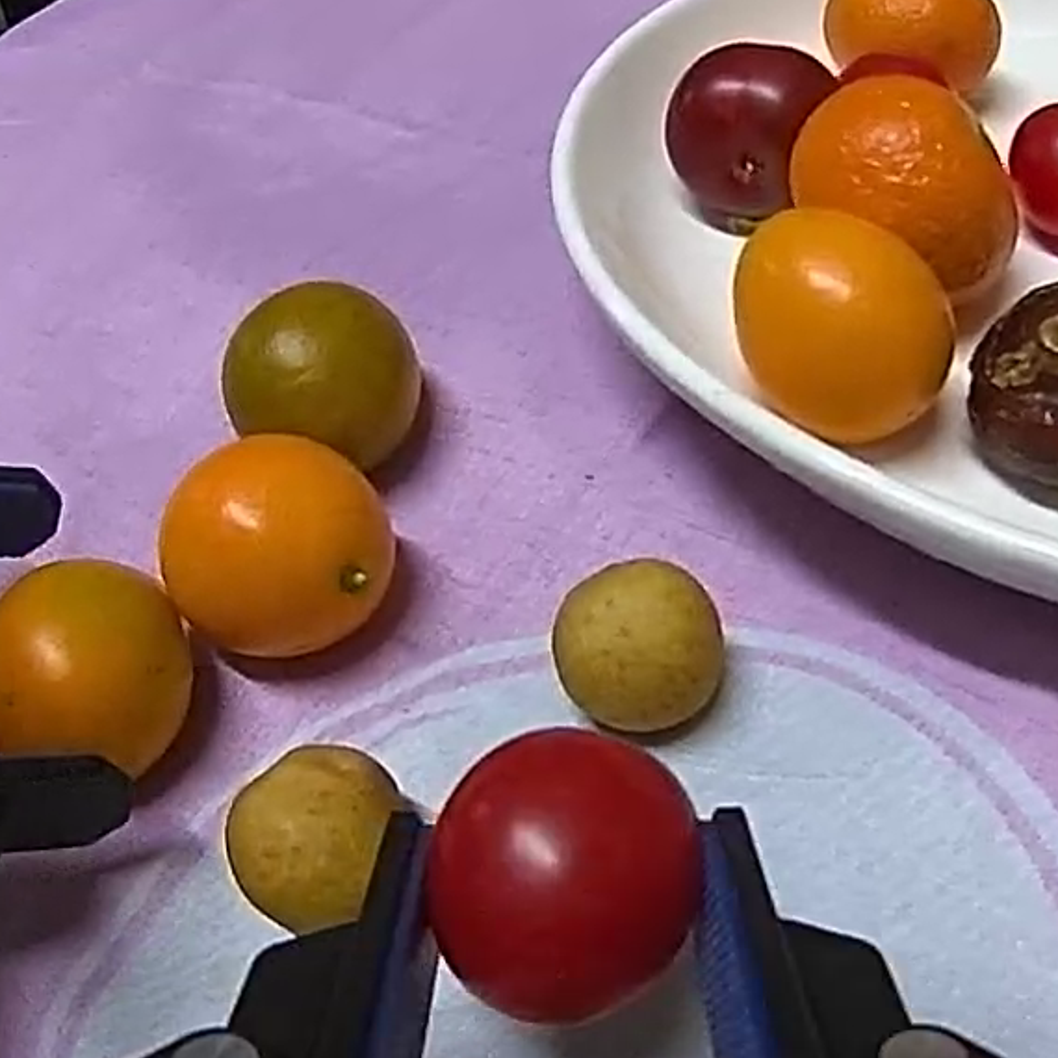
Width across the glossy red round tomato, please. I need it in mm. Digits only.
27

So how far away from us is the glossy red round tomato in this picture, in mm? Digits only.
106

